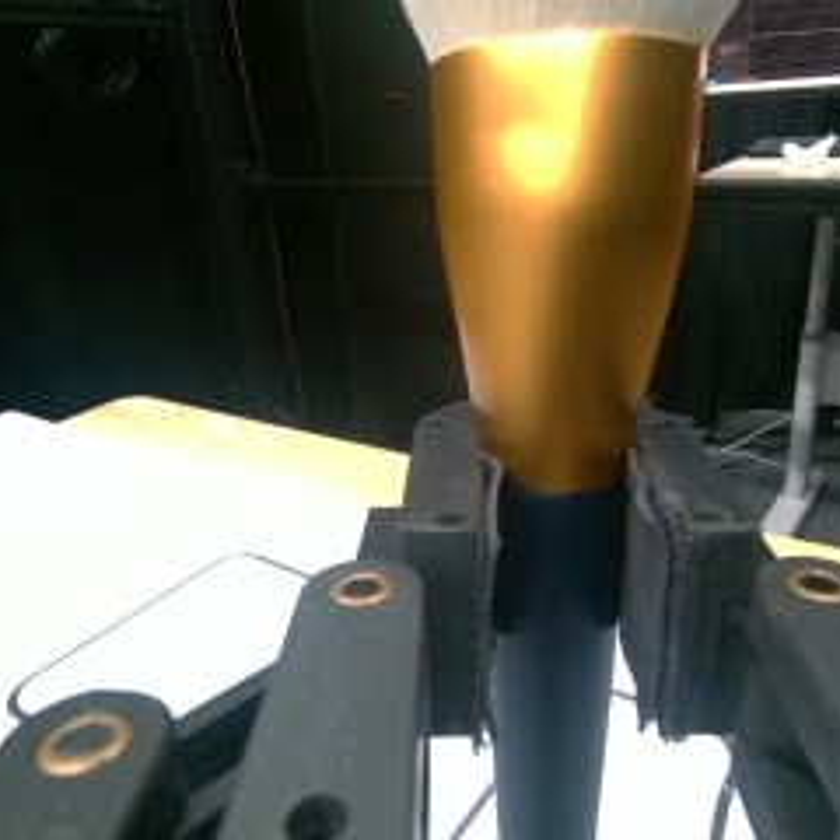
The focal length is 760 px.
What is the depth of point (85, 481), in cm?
45.8
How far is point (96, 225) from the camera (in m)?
1.29
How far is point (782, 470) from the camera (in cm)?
187.9
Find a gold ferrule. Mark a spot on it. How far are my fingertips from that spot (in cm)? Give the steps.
Where the fingertips would meet: at (542, 464), depth ≈ 11.2 cm
Gold ferrule: at (568, 106), depth ≈ 7.4 cm
Ahead = object depth − fingertip depth = 7.4 − 11.2 = -3.8 cm
Right of the fingertips ≈ 0.0 cm
Down from the fingertips ≈ -3.7 cm
Straight-line distance = √(ahead² + right² + down²) = √((-3.8)² + 0.0² + (-3.7)²) = 5.3 cm
